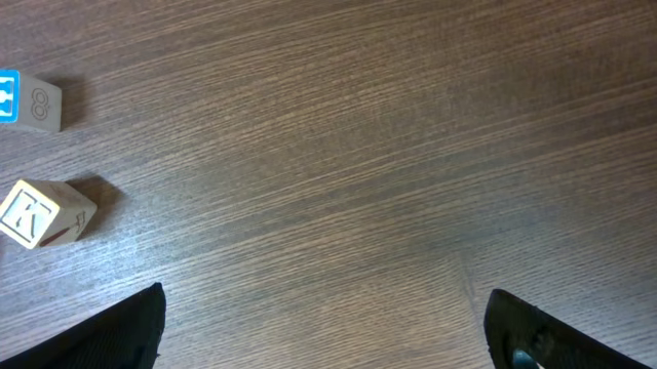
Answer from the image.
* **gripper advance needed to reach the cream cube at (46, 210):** 8.9 cm
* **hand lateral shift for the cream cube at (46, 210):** left 15.7 cm
